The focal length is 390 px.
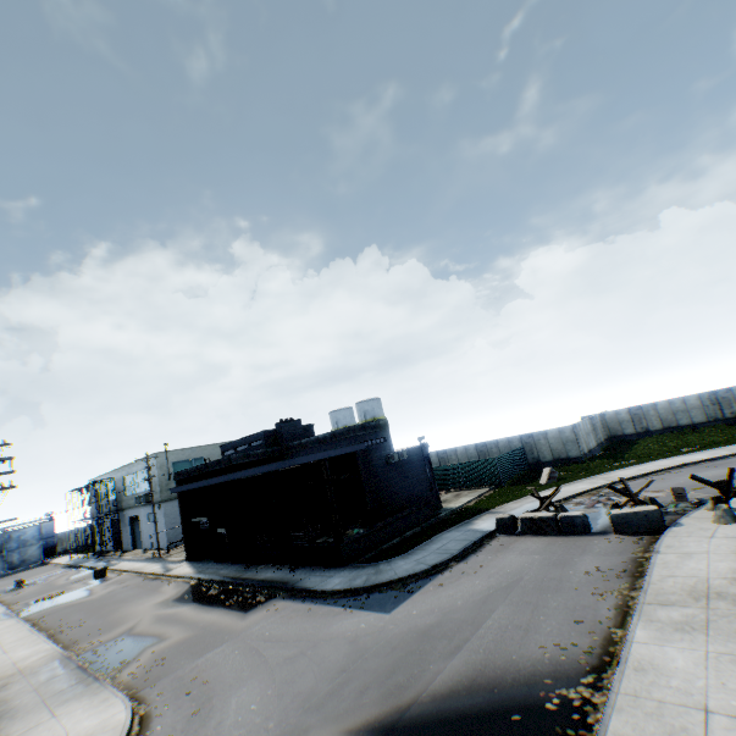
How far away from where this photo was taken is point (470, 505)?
28.1 metres

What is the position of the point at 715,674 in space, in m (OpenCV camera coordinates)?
(6.64, 5.90, 7.35)

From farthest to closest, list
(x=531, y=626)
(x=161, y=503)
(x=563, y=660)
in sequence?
(x=161, y=503)
(x=531, y=626)
(x=563, y=660)

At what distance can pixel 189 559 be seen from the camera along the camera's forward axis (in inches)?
1213

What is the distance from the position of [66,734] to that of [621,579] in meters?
16.7

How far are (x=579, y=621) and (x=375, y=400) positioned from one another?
49.3 meters

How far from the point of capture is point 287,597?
17699 millimetres

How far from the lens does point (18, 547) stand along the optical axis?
55.8 m

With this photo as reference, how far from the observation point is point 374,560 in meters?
19.6

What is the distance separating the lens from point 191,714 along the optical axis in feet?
33.5

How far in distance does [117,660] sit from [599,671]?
16.9 metres

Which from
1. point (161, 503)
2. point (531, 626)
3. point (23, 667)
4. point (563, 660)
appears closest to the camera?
point (563, 660)

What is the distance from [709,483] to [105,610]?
3147 cm

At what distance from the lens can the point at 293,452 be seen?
28434 mm

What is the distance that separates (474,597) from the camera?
13382 mm

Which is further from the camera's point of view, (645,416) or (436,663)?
(645,416)

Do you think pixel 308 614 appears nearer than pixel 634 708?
No

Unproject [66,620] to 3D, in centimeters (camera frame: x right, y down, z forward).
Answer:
(-1765, 1496, 2234)

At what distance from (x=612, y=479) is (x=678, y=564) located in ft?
49.9

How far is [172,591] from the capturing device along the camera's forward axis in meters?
23.5

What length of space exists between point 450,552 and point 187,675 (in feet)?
37.6

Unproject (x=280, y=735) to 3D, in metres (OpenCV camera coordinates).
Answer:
(-2.00, 8.41, 8.63)
